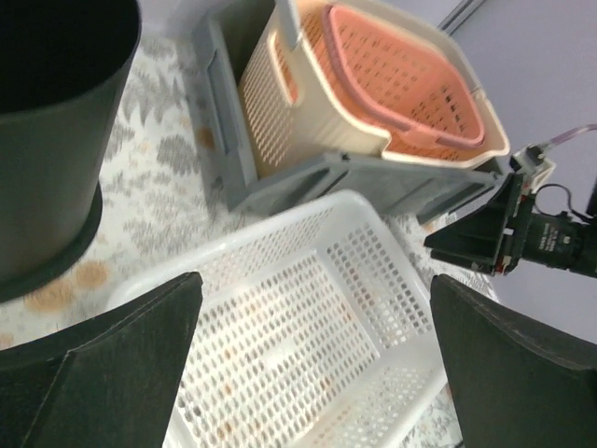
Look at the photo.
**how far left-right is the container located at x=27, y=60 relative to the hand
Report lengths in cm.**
left by 25.1 cm

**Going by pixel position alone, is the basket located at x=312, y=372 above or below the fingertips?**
below

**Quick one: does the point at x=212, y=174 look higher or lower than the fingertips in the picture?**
higher

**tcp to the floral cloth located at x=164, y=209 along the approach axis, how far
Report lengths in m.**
0.248 m

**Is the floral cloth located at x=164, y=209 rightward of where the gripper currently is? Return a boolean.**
false

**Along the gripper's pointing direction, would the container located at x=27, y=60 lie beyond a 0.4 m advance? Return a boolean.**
false

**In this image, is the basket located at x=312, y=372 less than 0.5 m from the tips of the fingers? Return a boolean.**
true

